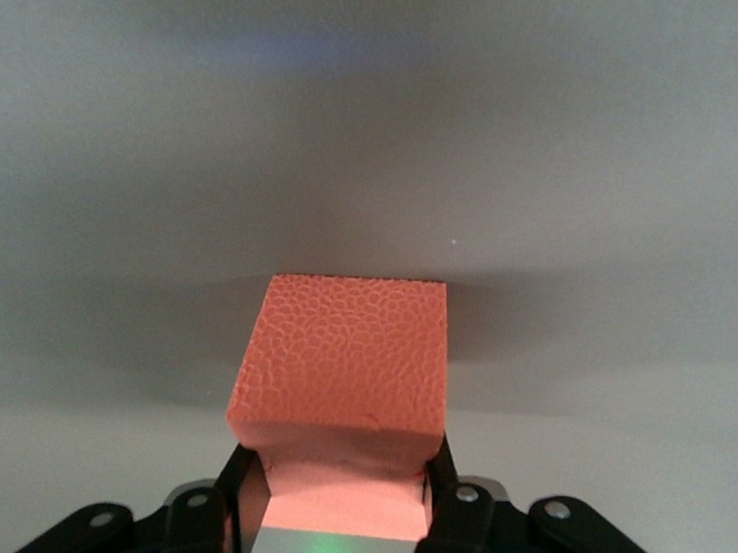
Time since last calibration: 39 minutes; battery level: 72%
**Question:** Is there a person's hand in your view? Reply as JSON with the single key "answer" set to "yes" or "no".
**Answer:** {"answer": "no"}

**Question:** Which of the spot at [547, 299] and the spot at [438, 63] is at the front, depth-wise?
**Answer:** spot at [438, 63]

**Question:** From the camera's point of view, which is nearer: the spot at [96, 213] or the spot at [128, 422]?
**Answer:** spot at [96, 213]

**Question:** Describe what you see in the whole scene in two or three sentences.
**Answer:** An orange-red block with a bumpy, leather-like texture on one face sits between two black gripper fingers. Behind it is a plain grey surface with soft shadows, and a faint green glow shows near the bottom edge.

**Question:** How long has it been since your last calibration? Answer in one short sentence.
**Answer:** It has been 39 minutes since my last calibration.

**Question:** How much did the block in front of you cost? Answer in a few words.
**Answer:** Can't tell from the photo.

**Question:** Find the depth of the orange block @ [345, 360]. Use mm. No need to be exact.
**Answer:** 142

